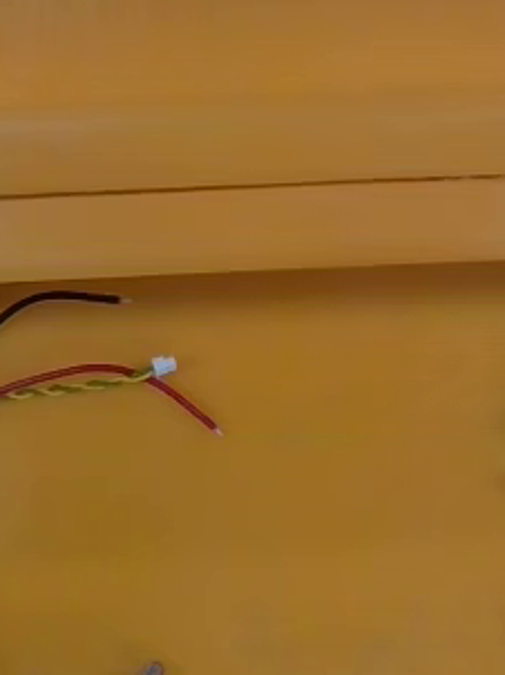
Estimate the real-world distance between the spot at pixel (61, 121) and the spot at pixel (262, 530). Use a full sentence. Answer: The distance of the spot at pixel (61, 121) from the spot at pixel (262, 530) is about 125 millimetres.
How far is the spot at pixel (48, 302) from the spot at pixel (499, 211)? Use a full sentence. Answer: The 3D distance between the spot at pixel (48, 302) and the spot at pixel (499, 211) comes to 123 millimetres.
Camera distance of the spot at pixel (48, 302)? Use a full sentence. Answer: The z-distance from the camera to the spot at pixel (48, 302) is 237 millimetres.
I'd like to know the distance between the spot at pixel (477, 83) and the spot at pixel (14, 519). Use a full sentence. Answer: The spot at pixel (477, 83) and the spot at pixel (14, 519) sit about 168 millimetres from each other.
